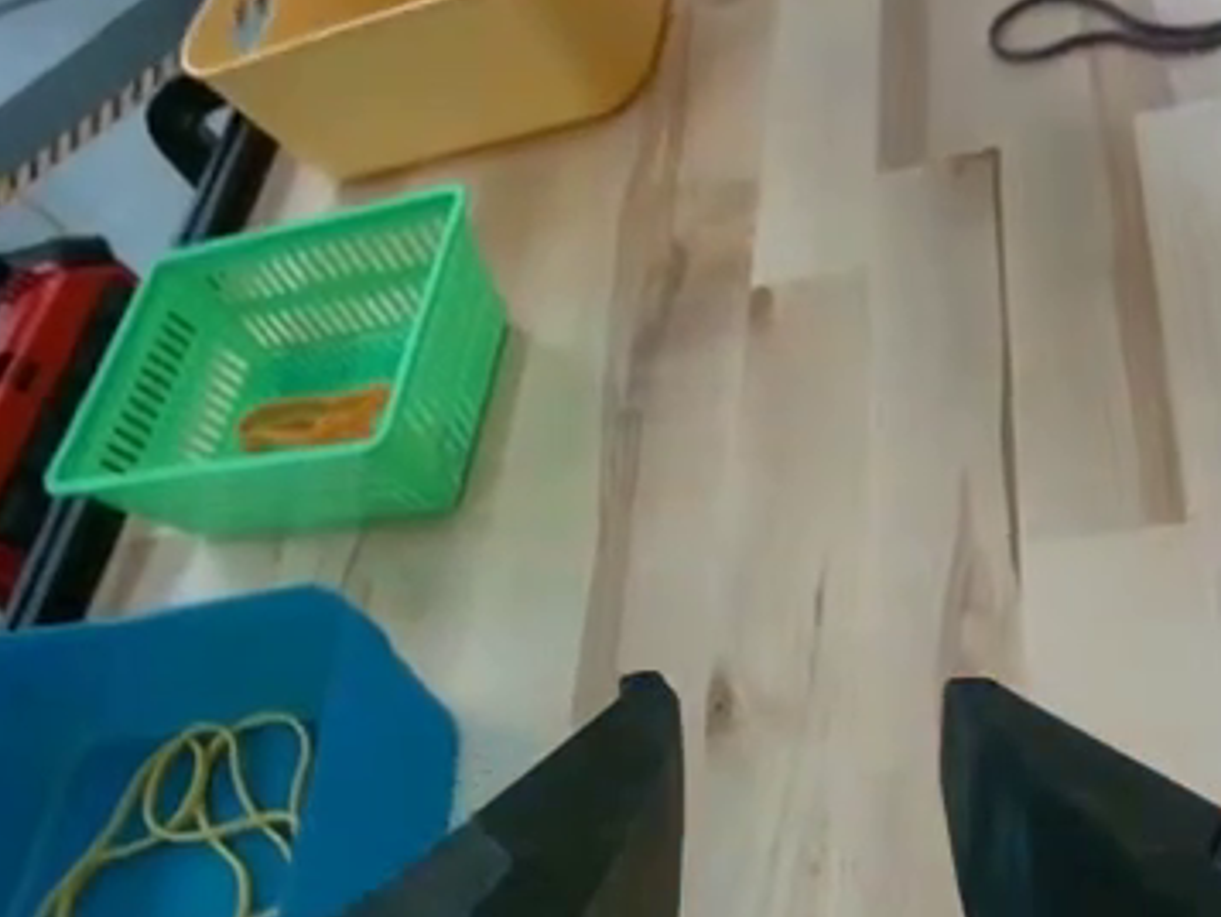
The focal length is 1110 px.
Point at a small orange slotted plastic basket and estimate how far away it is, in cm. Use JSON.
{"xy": [418, 35], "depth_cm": 42.6}
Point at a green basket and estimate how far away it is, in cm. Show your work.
Position in the image: (336, 302)
Endpoints: (65, 436), (502, 336)
Size in the image = √((502 - 65)² + (436 - 336)²) = 448 px
True size ≈ 16.2 cm
Distance = focal length · true size / size in the image = 1110 · 16.2 / 448 = 40.1 cm
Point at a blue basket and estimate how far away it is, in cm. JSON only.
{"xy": [15, 723], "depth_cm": 37.3}
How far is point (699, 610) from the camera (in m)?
0.329
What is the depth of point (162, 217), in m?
2.326
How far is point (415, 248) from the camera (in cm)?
40.6
